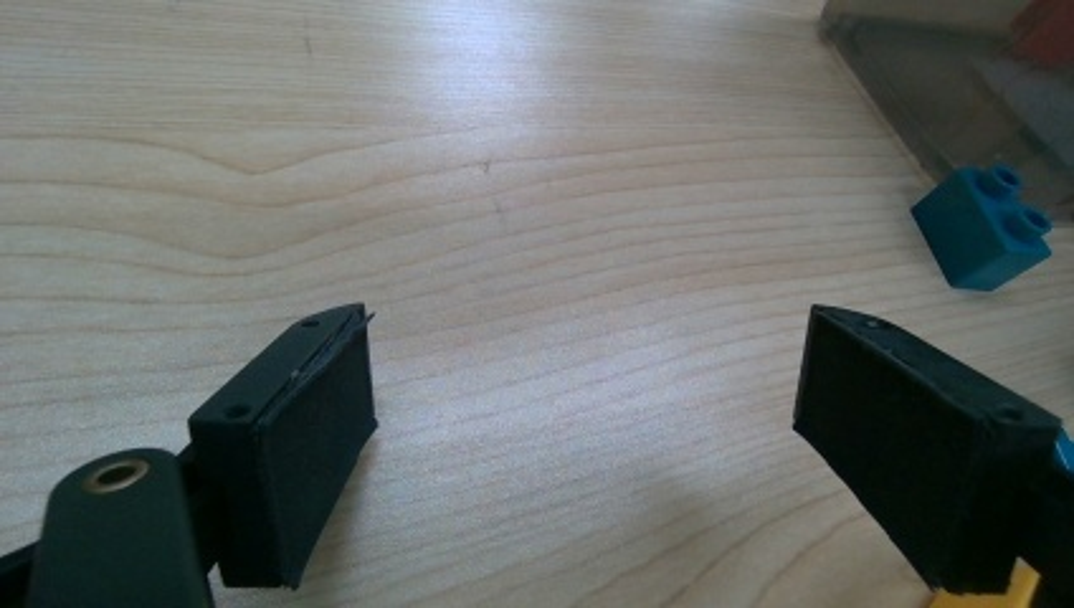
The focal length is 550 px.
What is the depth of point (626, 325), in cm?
13.0
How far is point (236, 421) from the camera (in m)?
0.06
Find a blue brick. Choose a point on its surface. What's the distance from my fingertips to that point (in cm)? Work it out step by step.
Where the fingertips would meet: at (587, 335), depth ≈ 11.2 cm
Blue brick: at (986, 229), depth ≈ 15.4 cm
Forward = object depth - fingertip depth = 15.4 - 11.2 = 4.2 cm
Right of the fingertips ≈ 11.8 cm
Down from the fingertips ≈ -2.8 cm
Total distance = √(forward² + right² + down²) = √(4.2² + 11.8² + (-2.8)²) = 12.8 cm
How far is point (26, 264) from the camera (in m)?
0.11
